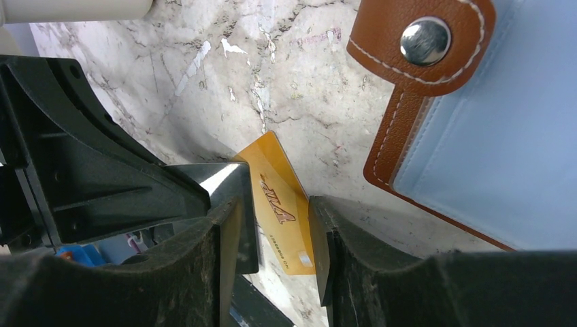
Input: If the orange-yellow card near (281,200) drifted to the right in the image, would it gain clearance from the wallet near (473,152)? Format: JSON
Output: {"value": "no"}
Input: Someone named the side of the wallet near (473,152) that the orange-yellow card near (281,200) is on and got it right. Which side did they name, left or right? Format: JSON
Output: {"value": "left"}
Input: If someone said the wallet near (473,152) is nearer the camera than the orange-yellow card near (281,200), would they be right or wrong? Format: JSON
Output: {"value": "right"}
